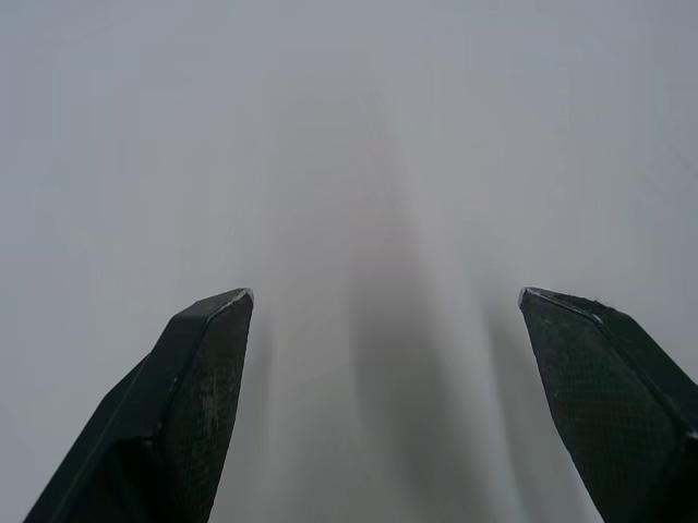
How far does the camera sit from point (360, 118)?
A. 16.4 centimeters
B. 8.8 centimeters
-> A. 16.4 centimeters
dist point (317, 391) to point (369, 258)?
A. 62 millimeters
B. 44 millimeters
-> B. 44 millimeters
